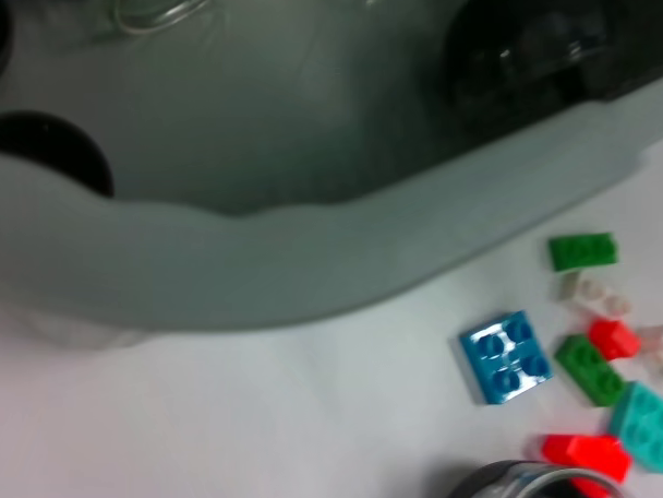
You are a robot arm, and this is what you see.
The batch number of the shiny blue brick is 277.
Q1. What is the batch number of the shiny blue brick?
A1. The batch number of the shiny blue brick is 277.

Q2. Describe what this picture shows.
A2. Colourful toy bricks lie scattered on a pale surface near a round-rimmed object, with a large, blurry grey shape with a curved edge filling the top of the view.

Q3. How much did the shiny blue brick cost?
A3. I can't tell the price of the blue brick from a photo.

Q4. Camera distance of the blue block seen at <504, 358>?
A4. 28 cm

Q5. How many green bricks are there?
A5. Two green bricks.

